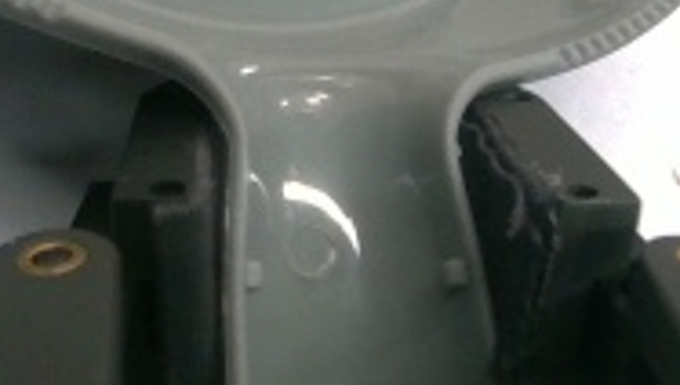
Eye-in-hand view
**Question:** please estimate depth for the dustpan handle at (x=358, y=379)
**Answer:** 80 mm

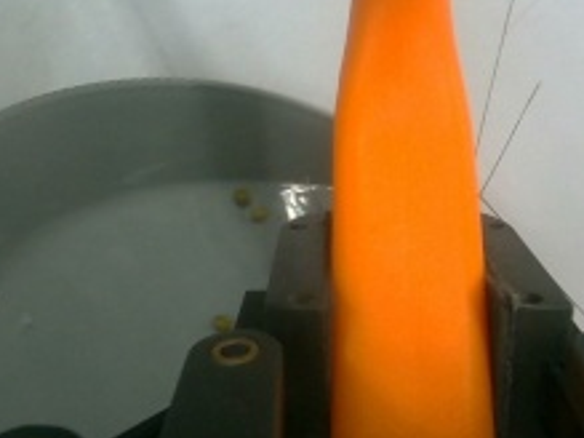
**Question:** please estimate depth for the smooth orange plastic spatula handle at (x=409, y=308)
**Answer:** 80 mm

